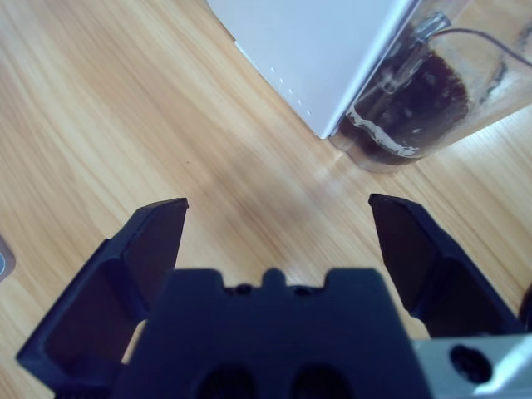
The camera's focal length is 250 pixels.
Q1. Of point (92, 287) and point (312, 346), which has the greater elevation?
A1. point (312, 346)

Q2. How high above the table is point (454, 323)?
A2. 14.0 cm

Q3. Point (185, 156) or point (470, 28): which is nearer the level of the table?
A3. point (185, 156)

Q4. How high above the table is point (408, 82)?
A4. 10.2 cm

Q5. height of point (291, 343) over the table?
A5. 16.7 cm

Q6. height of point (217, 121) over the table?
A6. 0.0 cm

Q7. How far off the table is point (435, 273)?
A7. 13.7 cm

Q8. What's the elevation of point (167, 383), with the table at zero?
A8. 17.0 cm

